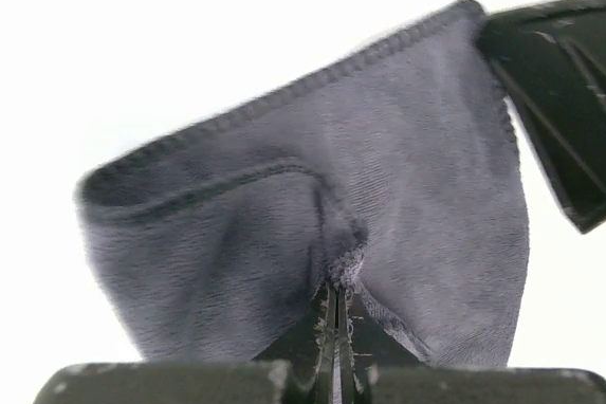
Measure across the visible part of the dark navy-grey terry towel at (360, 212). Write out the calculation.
True size ≈ 15.7 cm
Opposite edges: (97, 277), (519, 174)
Apparent size = √((519 - 97)² + (277 - 174)²) = 434 px
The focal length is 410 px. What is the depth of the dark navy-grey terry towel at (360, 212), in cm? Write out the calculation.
Distance from the camera = focal length × true size / apparent size = 410 × 15.7 / 434 = 14.8 cm
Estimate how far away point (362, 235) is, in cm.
14.8
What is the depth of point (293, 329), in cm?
10.0
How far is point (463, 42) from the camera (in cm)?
14.8
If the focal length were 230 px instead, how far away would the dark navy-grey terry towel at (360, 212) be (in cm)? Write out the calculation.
Distance from the camera = focal length × true size / apparent size = 230 × 15.7 / 434 = 8.3 cm
